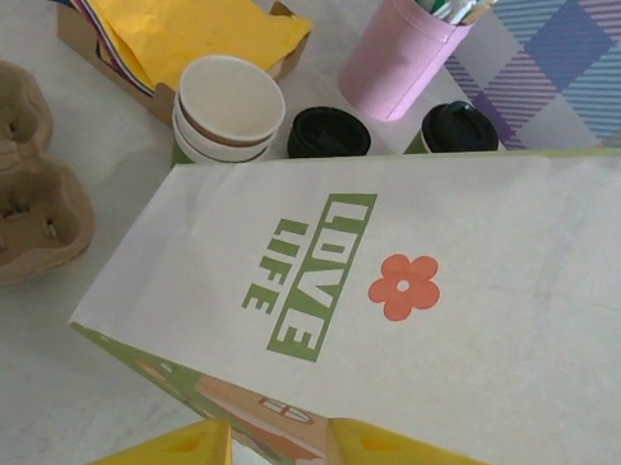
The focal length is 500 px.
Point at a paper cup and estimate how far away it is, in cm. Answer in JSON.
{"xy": [228, 98], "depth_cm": 40.1}
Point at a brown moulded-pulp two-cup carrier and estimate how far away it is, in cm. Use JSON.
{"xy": [17, 217], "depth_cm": 43.3}
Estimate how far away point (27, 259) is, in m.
0.38
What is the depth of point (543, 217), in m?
0.16
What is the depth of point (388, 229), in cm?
19.2
